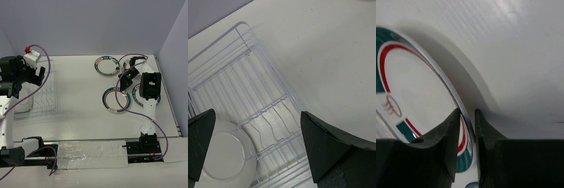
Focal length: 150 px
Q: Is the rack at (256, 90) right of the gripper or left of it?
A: left
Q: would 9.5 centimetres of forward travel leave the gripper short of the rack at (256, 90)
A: yes
